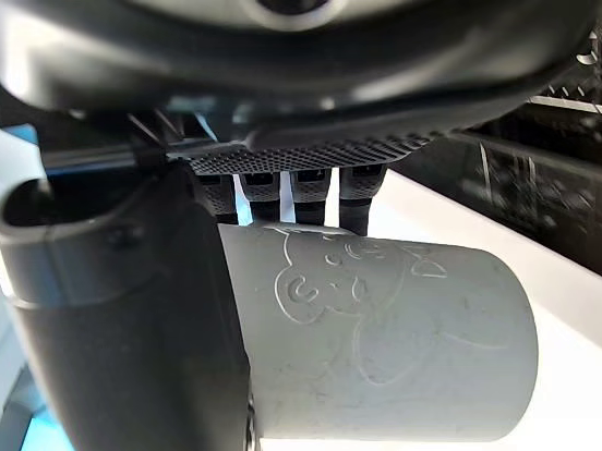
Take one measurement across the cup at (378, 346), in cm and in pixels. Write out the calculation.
Actual size: about 5.9 cm
Edge pixels: (378, 440), (380, 240)
Apparent size = sqrt((380 - 378)^2 + (440 - 240)^2) = 200 px
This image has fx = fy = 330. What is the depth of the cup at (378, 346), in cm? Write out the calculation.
Depth = focal length * actual size / apparent size = 330 * 5.9 / 200 = 9.7 cm
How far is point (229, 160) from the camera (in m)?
0.079
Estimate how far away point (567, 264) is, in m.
0.227
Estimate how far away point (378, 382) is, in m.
0.087
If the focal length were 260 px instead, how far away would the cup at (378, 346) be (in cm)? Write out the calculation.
Depth = focal length * actual size / apparent size = 260 * 5.9 / 200 = 7.7 cm
